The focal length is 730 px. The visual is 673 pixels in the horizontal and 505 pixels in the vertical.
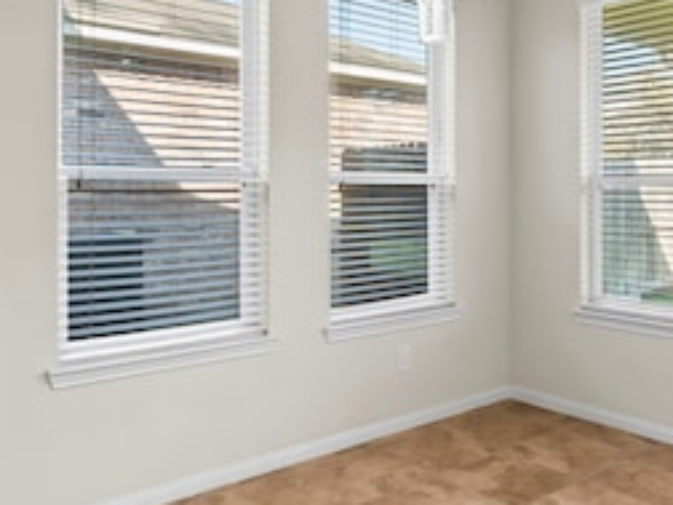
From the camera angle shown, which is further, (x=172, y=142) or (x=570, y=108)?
(x=570, y=108)

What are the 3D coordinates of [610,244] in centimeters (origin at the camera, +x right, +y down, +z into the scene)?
(146, -5, 379)

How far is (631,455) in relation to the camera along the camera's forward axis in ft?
11.1

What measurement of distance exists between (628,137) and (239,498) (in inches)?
99.0

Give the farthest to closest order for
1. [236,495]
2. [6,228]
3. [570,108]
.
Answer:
[570,108] > [236,495] > [6,228]

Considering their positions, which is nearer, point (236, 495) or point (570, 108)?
point (236, 495)

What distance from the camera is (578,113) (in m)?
3.78

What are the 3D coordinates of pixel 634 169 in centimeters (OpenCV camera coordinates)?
(153, -43, 362)

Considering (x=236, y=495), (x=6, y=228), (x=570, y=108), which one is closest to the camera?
(x=6, y=228)

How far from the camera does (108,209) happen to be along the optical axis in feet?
9.44

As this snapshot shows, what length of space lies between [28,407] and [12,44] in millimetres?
1261

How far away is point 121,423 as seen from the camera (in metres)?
2.92

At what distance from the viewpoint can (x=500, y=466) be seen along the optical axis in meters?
3.31

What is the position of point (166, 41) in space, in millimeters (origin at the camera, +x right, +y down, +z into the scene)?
(-670, -855, 2938)

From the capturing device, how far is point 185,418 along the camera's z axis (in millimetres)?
3076

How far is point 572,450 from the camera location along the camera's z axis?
3.46 meters

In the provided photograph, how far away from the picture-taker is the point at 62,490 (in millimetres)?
2805

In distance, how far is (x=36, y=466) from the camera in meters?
2.74

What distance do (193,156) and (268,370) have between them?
98 centimetres

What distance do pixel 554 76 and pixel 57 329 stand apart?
2754 mm

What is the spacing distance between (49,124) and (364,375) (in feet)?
6.02

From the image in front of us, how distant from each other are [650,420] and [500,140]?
5.49ft

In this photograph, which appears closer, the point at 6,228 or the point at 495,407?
the point at 6,228
